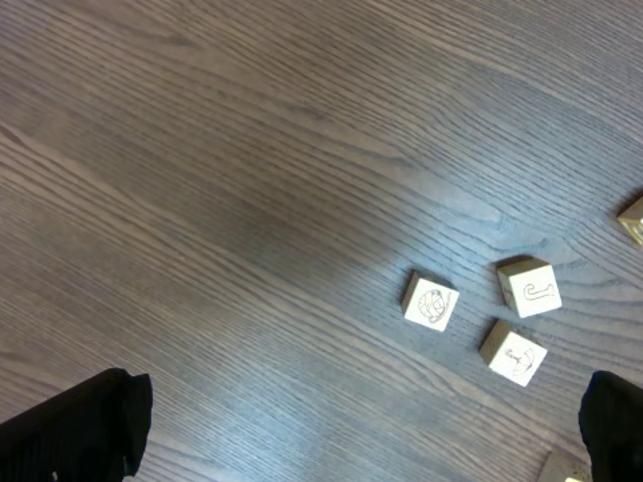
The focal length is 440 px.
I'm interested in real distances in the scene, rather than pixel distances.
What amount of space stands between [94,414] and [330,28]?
29.3cm

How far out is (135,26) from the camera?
32.1 cm

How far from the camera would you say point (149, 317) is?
348 millimetres

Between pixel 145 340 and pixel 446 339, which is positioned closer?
pixel 446 339

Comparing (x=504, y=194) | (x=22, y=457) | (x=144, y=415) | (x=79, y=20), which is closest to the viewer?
(x=22, y=457)

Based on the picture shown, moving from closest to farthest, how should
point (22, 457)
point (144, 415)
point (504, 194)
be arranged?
point (22, 457) → point (144, 415) → point (504, 194)

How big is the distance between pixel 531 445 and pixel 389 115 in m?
0.273

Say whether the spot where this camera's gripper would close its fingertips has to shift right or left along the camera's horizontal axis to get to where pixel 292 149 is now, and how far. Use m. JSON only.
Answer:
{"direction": "left", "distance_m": 0.026}

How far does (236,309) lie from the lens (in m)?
0.338

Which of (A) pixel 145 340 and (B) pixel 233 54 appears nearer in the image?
(B) pixel 233 54

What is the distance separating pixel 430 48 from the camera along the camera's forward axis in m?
0.299

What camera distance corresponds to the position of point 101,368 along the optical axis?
0.358m

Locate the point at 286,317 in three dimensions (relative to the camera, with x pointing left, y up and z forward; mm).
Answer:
(26, -59, 334)

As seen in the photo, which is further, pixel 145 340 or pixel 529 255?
pixel 145 340

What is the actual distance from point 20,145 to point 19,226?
0.063m

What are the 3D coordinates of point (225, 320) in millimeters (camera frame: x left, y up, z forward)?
(73, -61, 340)

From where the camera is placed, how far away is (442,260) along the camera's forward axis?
316mm

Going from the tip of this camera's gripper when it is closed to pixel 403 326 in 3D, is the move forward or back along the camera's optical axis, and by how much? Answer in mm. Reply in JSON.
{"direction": "forward", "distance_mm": 230}

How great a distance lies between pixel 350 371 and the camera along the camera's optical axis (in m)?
0.334

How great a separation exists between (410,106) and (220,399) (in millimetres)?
267

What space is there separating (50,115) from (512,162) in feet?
1.125

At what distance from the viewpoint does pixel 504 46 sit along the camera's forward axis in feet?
0.964

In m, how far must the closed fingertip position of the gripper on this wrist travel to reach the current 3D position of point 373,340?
0.240

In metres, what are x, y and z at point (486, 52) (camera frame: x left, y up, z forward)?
(-0.116, 0.131, 0.295)

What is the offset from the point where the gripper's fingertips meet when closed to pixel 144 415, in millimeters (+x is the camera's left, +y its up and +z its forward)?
(45, -5, 4)

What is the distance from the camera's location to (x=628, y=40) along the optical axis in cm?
28.4

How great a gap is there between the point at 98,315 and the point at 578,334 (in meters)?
0.369
